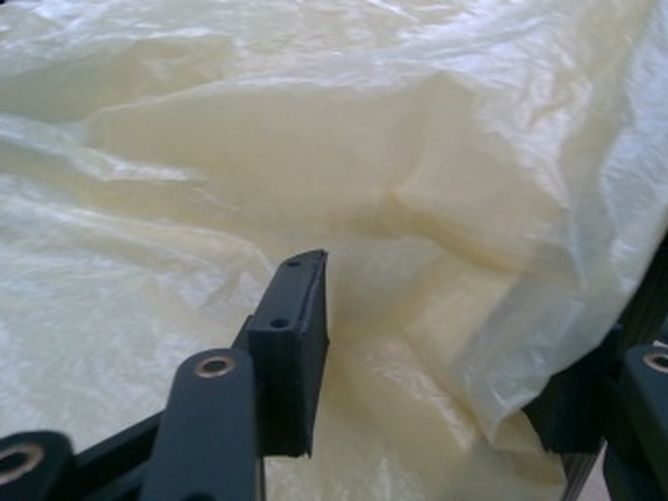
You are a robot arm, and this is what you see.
Estimate depth: the bag at pixel (347,157). Use metres.
About 0.127 m from the camera.
Out of the surface at (318,186) and the surface at (220,111), which one is the farther away?
That would be the surface at (220,111).
Could you estimate how far the surface at (637,362) is from the camera in metres?
Looks like 0.063 m.
distance camera the surface at (205,458)
Use metres.
Somewhere near 0.051 m.
Work out how far the surface at (637,362) is from the bag at pixel (347,157). Use metres.
They're about 0.087 m apart.
distance from camera to the surface at (393,230) in metres?
Roughly 0.110 m.
What's the camera depth reading for the surface at (360,165) in metres?
The surface at (360,165) sits about 0.123 m away.
how far the surface at (220,111) from the surface at (205,458)
Use metres.
Just about 0.134 m.
